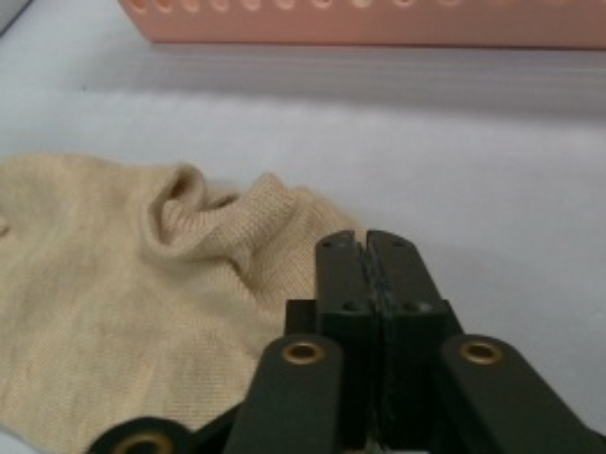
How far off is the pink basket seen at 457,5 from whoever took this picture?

6 inches

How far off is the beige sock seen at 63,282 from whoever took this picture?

6 inches

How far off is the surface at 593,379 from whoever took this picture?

4 inches

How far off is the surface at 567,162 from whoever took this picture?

5 inches

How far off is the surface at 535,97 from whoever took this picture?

6 inches

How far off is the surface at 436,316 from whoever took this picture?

3 inches

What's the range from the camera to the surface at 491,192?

5 inches

